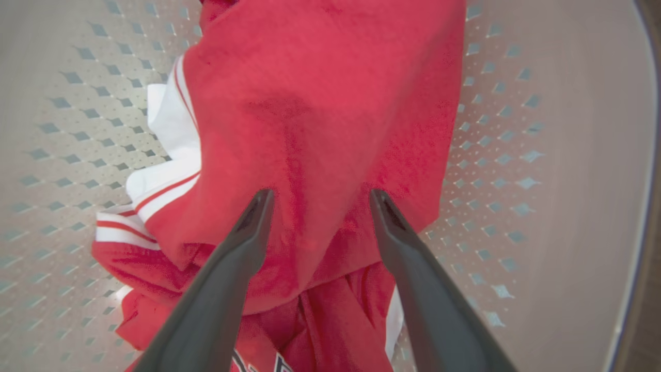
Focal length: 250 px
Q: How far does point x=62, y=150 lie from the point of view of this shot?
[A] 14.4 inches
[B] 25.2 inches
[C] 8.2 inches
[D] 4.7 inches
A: D
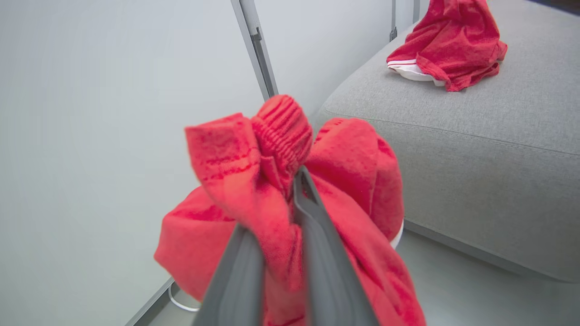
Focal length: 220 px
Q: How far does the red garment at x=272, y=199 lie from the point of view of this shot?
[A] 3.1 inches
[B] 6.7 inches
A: A
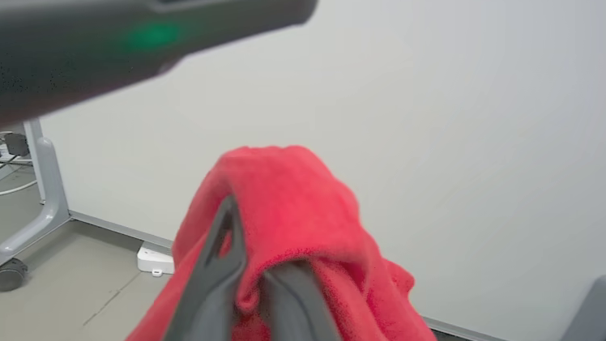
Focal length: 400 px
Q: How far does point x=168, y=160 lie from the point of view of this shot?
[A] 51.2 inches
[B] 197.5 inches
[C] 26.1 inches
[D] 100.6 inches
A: C
